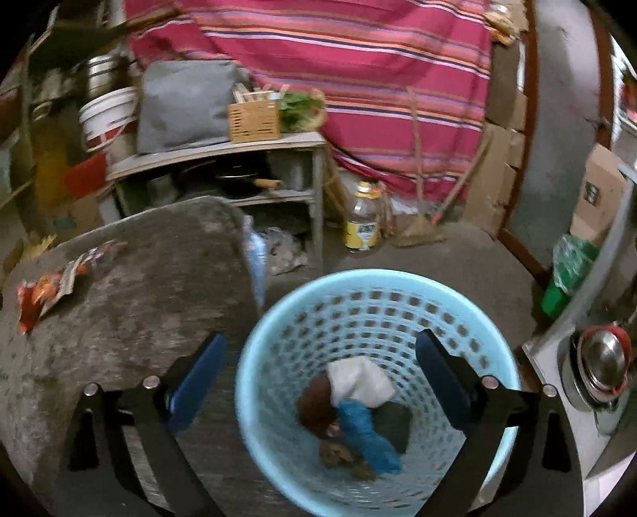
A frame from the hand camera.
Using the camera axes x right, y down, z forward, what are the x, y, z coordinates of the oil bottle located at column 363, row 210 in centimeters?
(18.8, -21.5, 102.5)
